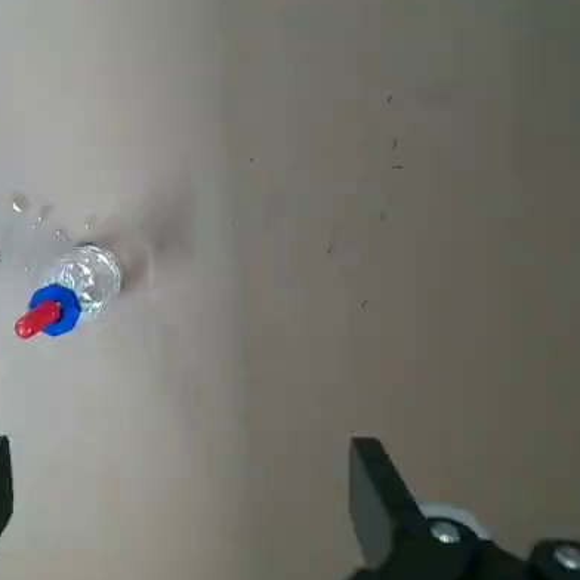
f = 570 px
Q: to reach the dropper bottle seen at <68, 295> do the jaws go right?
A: no
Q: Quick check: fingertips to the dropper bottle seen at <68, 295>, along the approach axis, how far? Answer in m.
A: Approximately 0.24 m.
